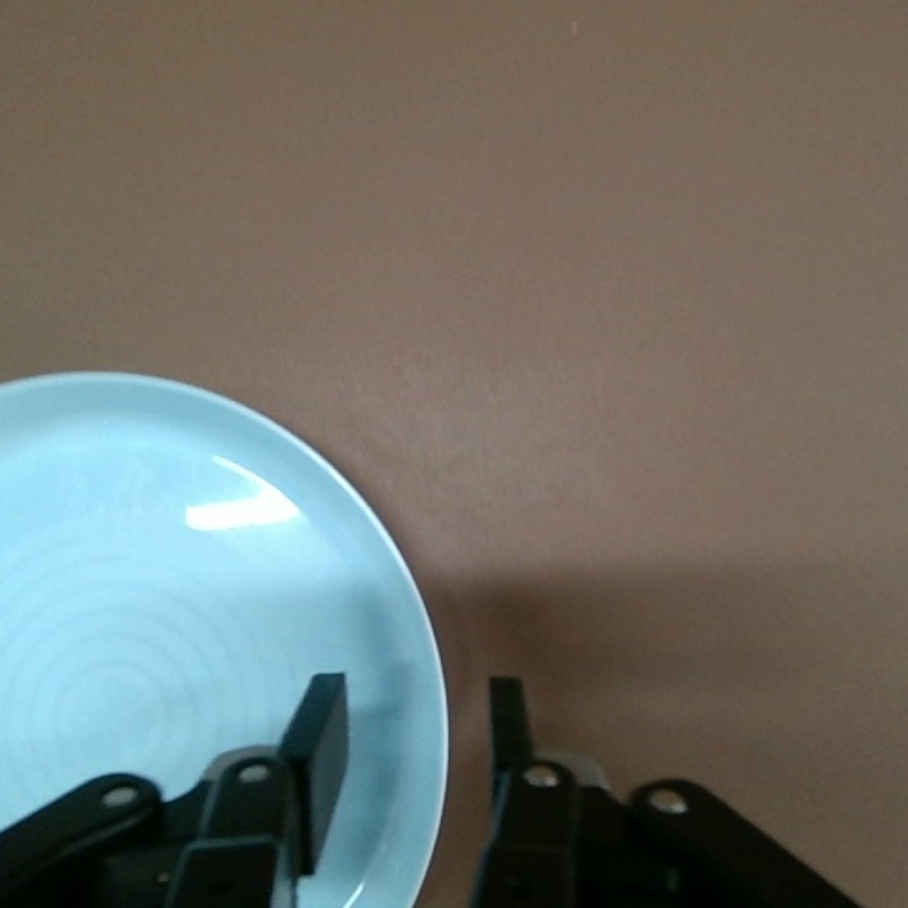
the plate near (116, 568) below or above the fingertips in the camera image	above
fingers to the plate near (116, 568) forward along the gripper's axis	0.042 m
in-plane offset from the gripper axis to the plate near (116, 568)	0.086 m to the left and 0.024 m up
